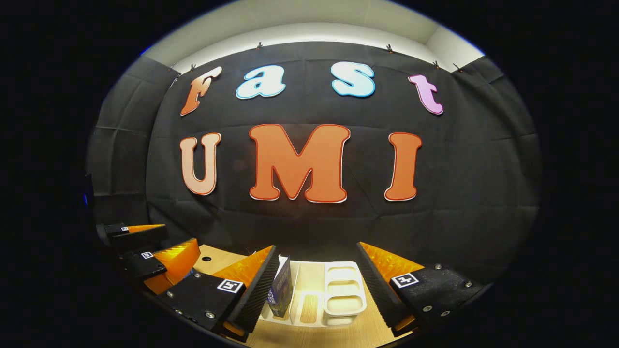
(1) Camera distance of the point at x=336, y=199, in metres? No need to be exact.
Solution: 0.53 metres
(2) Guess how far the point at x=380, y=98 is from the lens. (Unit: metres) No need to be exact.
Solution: 0.50 metres
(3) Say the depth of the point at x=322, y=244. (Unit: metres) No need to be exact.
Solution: 0.59 metres
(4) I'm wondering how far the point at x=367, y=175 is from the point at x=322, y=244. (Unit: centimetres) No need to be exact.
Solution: 37 centimetres
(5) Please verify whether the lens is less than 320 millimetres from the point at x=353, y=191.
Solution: No
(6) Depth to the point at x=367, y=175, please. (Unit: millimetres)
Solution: 520 millimetres
